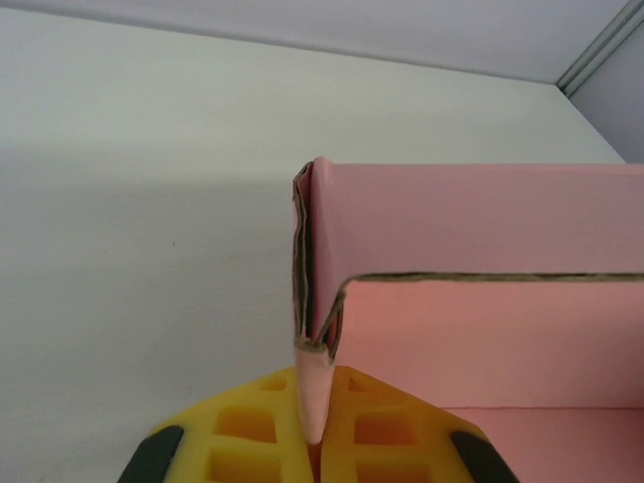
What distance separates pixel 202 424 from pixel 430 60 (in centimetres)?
60.8

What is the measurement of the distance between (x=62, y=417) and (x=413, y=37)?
0.55 m

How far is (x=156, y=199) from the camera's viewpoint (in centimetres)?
28.0

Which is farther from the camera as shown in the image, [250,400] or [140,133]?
[140,133]

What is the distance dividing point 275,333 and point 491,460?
205 mm

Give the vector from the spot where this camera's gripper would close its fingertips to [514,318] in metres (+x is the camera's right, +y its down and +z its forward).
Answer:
(0.055, -0.012, 0.021)

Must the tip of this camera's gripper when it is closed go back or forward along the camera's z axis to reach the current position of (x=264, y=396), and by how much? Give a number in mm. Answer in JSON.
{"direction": "back", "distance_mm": 18}

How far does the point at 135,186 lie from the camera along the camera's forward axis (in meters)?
0.28

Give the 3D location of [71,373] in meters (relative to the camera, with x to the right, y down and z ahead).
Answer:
(-0.128, 0.069, 0.203)

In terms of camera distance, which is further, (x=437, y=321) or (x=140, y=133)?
(x=140, y=133)

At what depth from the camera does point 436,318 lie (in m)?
0.11

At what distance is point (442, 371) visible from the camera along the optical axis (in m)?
0.13

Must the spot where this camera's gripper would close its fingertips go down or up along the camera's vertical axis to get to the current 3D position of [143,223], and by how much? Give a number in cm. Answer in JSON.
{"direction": "up", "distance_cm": 4.6}

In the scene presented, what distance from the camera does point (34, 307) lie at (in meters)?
0.21

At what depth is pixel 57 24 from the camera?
1.147ft

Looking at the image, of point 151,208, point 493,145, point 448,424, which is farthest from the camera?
point 493,145

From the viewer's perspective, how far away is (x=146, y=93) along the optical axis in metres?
0.34

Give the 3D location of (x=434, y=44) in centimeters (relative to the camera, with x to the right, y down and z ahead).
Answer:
(16.1, -27.4, 54.7)

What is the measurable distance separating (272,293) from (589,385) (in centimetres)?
18.4

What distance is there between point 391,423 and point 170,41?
0.42 m

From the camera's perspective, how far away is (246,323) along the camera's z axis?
0.25 meters

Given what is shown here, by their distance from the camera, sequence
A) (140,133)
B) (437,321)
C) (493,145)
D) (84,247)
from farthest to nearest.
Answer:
(493,145) > (140,133) > (84,247) > (437,321)

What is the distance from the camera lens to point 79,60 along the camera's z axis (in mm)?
333

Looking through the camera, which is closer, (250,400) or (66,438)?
(250,400)

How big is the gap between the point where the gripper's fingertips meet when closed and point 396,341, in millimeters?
33

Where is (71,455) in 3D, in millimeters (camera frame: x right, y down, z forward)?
(-117, 101, 184)

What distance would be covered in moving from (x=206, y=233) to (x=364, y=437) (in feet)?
0.75
